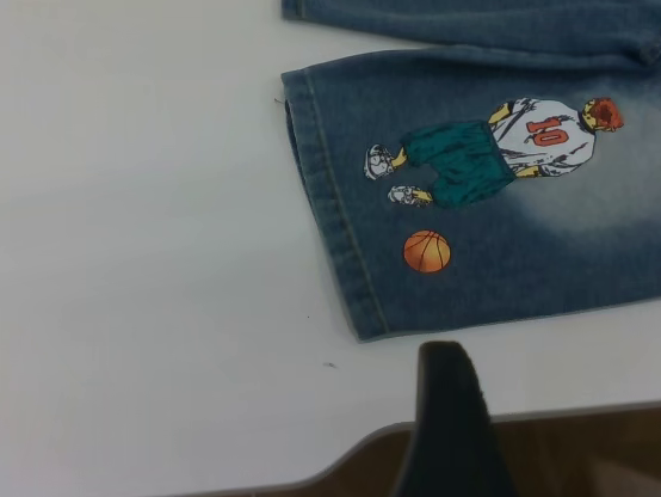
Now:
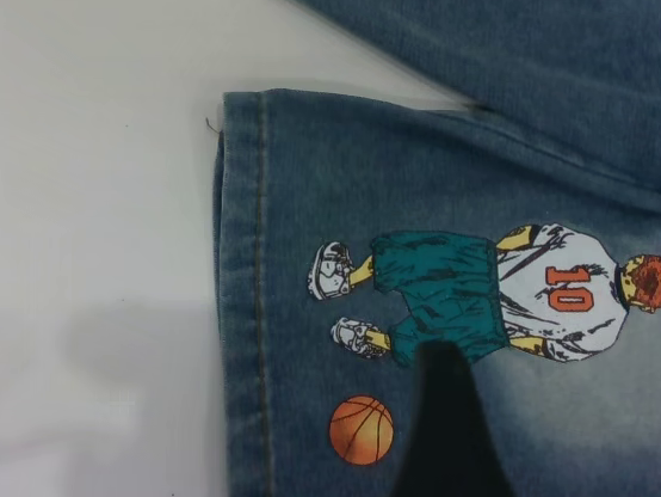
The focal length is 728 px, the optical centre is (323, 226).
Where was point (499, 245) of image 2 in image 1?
[490, 121]
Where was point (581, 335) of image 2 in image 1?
[565, 156]
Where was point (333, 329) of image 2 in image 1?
[389, 194]
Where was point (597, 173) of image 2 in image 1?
[543, 61]
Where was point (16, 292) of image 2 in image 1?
[181, 216]
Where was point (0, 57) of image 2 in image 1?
[142, 99]
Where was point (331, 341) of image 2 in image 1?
[389, 201]
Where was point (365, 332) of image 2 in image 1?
[411, 191]
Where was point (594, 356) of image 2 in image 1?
[580, 167]
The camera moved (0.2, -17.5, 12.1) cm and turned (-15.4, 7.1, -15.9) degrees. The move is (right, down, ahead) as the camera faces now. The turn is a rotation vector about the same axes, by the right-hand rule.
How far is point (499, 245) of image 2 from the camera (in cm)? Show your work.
Same point in image 1: (490, 121)
Lens distortion: small
With the camera's turn undone = (490, 121) rotated by (15.4, -7.1, 15.9) degrees = (457, -43)
Parallax in y = -43 - 245 = -288 px
Pixels from centre = -43 - 226 = -269 px
Depth = (focal length · move down - pixels from centre · move ahead) / parallax = (728 · (-17.5) - (-269) · 12.1) / (-288) = (-12740 - (-3254.9)) / (-288) = -9485.1 / (-288) = 32.9 cm
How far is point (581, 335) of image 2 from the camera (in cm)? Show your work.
Same point in image 1: (565, 156)
Lens distortion: small
With the camera's turn undone = (565, 156) rotated by (15.4, -7.1, 15.9) degrees = (516, 17)
Parallax in y = 17 - 335 = -318 px
Pixels from centre = 17 - 226 = -209 px
Depth = (focal length · move down - pixels from centre · move ahead) / parallax = (728 · (-17.5) - (-209) · 12.1) / (-318) = (-12740 - (-2528.9)) / (-318) = -10211.1 / (-318) = 32.1 cm
